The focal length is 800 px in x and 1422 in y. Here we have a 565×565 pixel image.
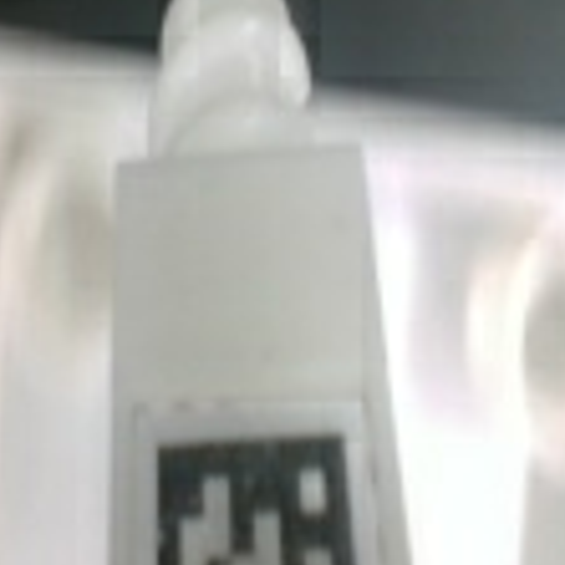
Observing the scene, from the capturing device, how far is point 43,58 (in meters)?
0.195

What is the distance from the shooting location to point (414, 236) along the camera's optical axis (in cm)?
20.9

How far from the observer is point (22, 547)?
0.662 feet

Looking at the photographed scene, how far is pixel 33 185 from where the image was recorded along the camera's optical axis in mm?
194

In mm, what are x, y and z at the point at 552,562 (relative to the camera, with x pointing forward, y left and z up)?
(220, -70, -41)

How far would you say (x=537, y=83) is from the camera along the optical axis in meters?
0.211

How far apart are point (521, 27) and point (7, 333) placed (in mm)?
136

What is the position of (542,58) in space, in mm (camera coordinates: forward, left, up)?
(210, -65, 32)

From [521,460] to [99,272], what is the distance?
113mm

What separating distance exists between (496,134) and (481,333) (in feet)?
0.094

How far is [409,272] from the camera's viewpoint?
0.209 meters

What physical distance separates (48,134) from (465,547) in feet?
0.404

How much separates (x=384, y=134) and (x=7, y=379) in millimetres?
101

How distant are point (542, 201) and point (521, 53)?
0.072 feet

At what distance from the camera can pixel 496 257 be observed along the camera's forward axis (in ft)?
0.696

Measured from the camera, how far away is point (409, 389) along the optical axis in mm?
212

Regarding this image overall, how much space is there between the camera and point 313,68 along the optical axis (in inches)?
7.99

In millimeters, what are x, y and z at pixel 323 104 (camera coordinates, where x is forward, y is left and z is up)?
(204, -10, 25)
